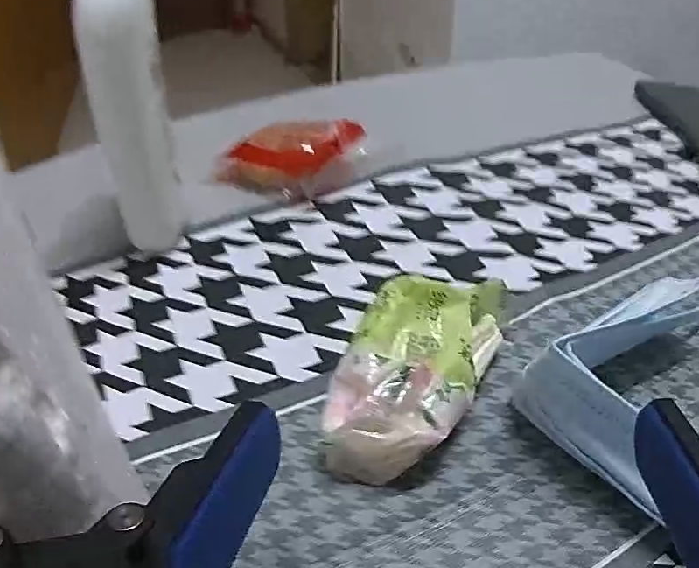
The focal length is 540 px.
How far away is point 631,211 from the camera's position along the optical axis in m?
0.278

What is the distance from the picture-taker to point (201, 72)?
8.956 feet

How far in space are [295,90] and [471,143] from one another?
2.272 m

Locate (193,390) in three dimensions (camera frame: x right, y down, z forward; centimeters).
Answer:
(-6.3, 4.2, 20.6)

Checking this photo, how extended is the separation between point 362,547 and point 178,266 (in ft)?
0.550

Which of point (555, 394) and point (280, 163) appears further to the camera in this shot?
point (280, 163)

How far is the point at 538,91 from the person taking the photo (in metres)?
0.411

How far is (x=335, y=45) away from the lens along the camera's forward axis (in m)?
1.996

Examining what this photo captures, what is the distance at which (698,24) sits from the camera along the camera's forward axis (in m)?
1.468

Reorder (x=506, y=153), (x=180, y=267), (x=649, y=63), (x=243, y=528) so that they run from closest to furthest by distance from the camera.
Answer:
(x=243, y=528) < (x=180, y=267) < (x=506, y=153) < (x=649, y=63)

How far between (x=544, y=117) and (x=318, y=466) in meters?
0.313

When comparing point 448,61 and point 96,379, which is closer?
point 96,379

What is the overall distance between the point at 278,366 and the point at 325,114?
0.231 metres

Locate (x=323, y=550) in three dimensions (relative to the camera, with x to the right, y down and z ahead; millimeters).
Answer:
(-11, 83, 155)

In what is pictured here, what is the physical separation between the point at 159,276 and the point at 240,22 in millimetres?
3496

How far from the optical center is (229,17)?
3275 millimetres

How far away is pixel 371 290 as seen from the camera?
0.244m

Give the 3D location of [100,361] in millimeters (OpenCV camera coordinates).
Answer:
(-112, 34, 219)

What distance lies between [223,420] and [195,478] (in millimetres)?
108

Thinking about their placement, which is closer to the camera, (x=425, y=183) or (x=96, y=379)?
(x=96, y=379)

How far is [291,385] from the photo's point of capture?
20.6cm

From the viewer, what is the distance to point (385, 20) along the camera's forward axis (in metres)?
1.556

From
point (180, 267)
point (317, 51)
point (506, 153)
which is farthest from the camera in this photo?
point (317, 51)
